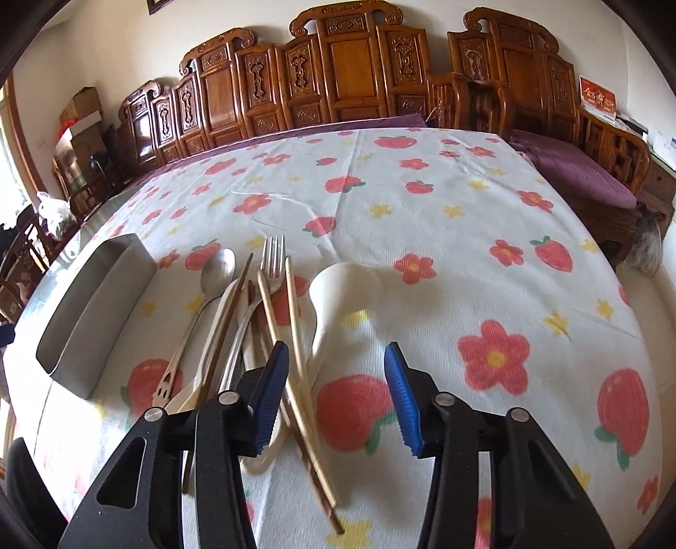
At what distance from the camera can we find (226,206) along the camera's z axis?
353 millimetres

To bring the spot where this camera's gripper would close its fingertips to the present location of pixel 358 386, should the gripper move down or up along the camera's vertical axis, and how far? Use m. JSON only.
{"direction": "down", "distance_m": 0.027}

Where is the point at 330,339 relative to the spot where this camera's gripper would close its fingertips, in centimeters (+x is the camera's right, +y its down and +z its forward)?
(-0.5, 0.1, 4.9)

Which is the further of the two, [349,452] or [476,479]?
[349,452]

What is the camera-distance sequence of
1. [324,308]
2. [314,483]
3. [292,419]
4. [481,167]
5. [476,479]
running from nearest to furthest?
1. [476,479]
2. [314,483]
3. [292,419]
4. [324,308]
5. [481,167]

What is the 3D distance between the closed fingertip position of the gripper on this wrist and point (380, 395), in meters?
0.044

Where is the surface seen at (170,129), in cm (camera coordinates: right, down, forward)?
(-103.0, -96.9, 116.0)

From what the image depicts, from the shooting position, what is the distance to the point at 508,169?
1.051 ft

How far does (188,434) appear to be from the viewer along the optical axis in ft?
0.204

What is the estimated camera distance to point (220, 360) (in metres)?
0.180

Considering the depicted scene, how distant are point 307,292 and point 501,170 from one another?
354mm

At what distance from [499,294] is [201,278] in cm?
27.5

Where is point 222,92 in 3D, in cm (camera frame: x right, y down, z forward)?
(-60.9, -102.8, 100.9)

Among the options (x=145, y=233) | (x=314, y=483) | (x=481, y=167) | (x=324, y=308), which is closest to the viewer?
(x=314, y=483)

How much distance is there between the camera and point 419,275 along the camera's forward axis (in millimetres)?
206

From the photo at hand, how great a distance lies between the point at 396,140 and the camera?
436mm

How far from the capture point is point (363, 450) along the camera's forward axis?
0.412 feet

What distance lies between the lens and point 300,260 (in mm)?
241

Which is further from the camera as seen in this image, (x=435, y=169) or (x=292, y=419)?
(x=435, y=169)

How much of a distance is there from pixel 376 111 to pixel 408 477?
4.096 feet

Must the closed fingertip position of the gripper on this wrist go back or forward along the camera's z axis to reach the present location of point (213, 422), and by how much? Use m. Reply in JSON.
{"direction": "back", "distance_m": 0.067}

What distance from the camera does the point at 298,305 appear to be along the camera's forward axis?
20.4 centimetres

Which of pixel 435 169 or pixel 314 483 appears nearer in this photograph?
pixel 314 483

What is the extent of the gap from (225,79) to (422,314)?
59.27 inches

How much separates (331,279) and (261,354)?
0.075 meters

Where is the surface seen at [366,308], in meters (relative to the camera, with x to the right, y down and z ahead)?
(0.022, 0.017, 0.190)

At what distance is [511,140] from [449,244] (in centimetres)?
75.3
